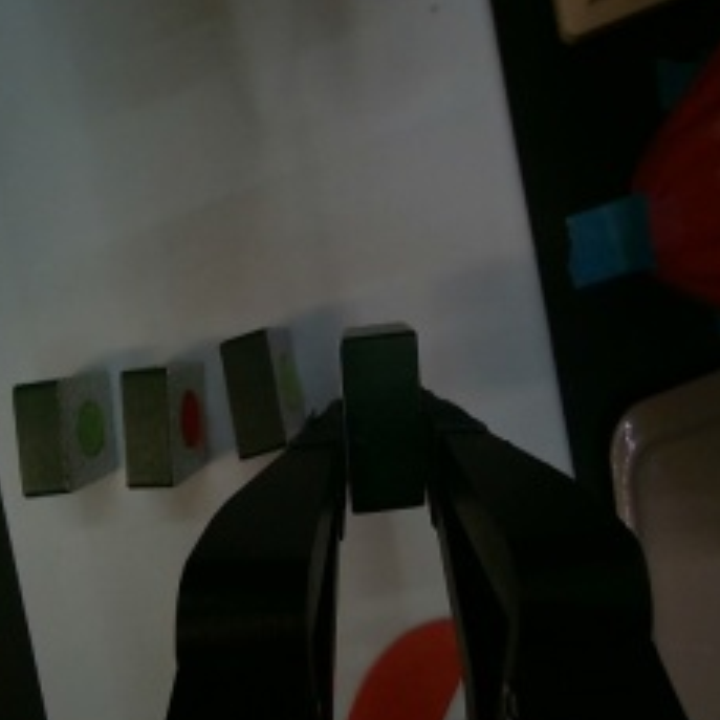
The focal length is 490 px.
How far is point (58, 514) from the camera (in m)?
0.241
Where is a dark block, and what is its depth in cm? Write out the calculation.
Position in the image: (378, 363)
Edge pixels: (348, 420), (420, 415)
Size in pixels = √((420 − 348)² + (420 − 415)²) = 72 px
Physical size ≈ 1.8 cm
Distance = focal length × physical size / size in pixels = 490 × 1.8 / 72 = 12.2 cm
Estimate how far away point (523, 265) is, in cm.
21.3
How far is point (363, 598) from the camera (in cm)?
22.4
